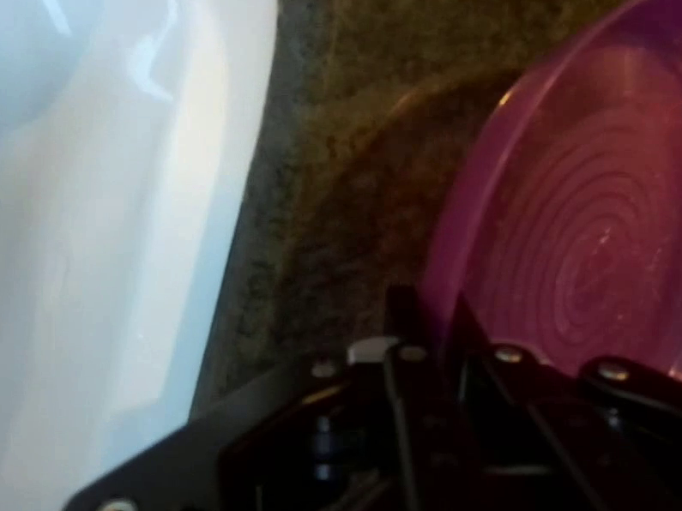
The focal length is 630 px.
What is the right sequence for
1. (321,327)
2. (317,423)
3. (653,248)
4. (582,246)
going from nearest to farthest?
(317,423), (321,327), (582,246), (653,248)

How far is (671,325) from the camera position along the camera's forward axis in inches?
9.91

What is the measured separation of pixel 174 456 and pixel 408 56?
13.7cm

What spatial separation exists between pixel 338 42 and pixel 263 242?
0.193 feet

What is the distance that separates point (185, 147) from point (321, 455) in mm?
93

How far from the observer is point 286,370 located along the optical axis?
0.120 m

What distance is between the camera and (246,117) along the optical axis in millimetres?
175

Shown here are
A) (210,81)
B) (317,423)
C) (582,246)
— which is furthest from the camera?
(582,246)

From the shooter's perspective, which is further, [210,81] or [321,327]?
[321,327]

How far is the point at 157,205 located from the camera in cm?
17.0

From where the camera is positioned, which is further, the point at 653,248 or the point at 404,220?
the point at 653,248

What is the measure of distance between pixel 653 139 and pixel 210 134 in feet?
0.481

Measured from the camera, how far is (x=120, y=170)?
162 mm

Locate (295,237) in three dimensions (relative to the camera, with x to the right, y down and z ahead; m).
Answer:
(-0.013, -0.005, 0.179)

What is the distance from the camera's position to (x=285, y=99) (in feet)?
0.571

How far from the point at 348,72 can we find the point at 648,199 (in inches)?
4.68

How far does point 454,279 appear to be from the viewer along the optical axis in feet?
0.504

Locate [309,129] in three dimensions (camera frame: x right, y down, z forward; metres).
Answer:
(-0.009, -0.035, 0.175)

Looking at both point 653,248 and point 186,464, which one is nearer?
point 186,464

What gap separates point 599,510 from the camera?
0.259ft

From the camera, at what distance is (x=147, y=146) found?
165 mm

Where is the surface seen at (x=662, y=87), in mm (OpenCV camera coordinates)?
(104, -55, 212)
